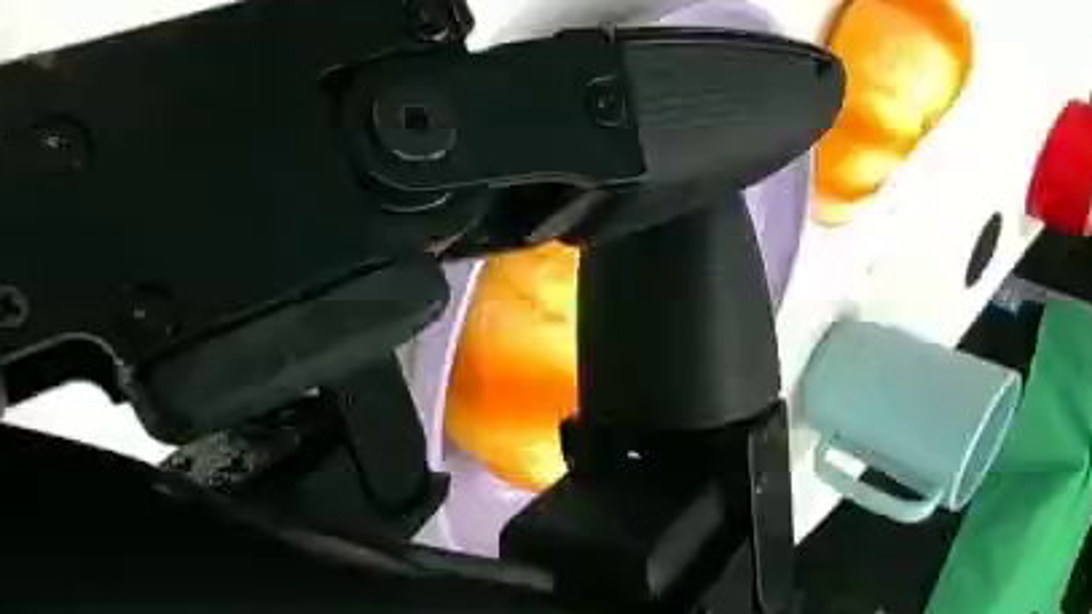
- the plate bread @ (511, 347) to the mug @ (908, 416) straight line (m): 0.299
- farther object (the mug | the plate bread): mug
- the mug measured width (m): 0.109
